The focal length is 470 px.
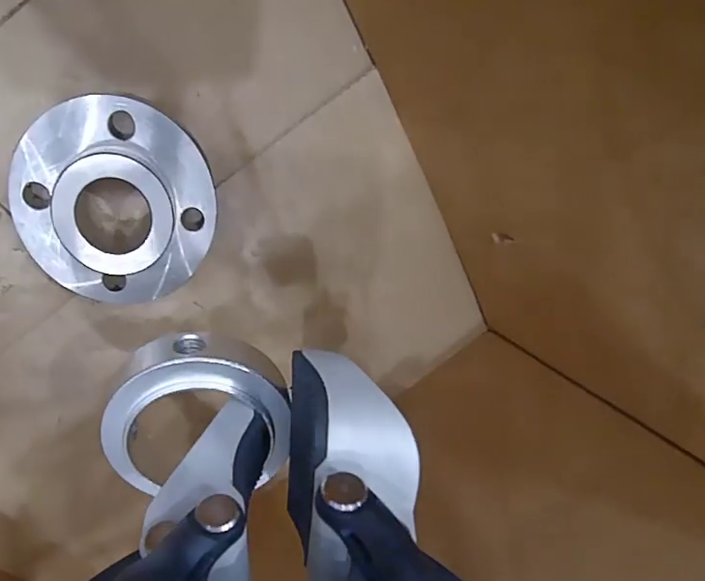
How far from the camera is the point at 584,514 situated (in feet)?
0.454

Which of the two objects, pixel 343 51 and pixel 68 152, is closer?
pixel 68 152

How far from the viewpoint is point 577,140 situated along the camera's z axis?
0.314 ft

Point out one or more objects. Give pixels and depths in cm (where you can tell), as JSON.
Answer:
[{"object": "metal flange", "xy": [112, 210], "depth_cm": 13.2}, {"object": "metal ring", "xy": [199, 356]}]

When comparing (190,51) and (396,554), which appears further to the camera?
(190,51)

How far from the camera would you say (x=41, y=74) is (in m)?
0.117

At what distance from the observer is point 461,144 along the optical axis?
133 millimetres

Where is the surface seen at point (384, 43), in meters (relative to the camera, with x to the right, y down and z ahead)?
(0.008, -0.065, 0.135)

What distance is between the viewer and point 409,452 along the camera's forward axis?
0.093 metres

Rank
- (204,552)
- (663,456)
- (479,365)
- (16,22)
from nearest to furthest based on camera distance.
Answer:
(204,552)
(16,22)
(663,456)
(479,365)

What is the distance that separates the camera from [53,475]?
153 mm

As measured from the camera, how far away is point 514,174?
0.120 metres

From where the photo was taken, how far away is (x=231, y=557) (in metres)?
0.076

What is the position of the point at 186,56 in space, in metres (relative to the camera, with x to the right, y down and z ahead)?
(-0.045, -0.062, 0.129)

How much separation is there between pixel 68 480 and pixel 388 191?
0.515ft

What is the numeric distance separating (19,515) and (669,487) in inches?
8.56
